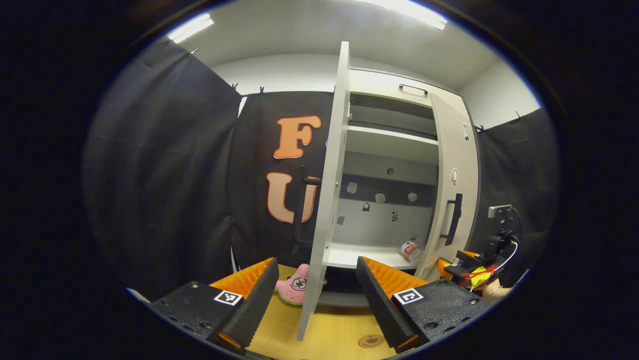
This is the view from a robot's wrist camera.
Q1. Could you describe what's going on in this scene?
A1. A gripper with black and orange fingers is facing a pale cabinet whose door stands open, showing its shelves. Black curtains hang around it, with large orange letters on one of them, and a pink soft toy lies on the wooden surface below. Bright lights shine from the ceiling.

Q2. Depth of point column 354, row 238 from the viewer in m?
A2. 0.700

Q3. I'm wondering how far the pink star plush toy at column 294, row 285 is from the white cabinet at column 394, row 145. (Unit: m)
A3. 0.736

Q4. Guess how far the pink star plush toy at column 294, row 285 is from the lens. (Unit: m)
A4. 0.520

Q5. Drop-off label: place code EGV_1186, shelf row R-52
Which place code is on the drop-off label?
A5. EGV_1186

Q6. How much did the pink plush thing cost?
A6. I can't tell from the photo.

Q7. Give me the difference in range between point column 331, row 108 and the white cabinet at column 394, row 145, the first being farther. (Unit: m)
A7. 0.406

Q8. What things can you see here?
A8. I can see an open cabinet with shelves, a pink soft toy, orange letters on a black curtain, black and orange gripper fingers, and ceiling lights.

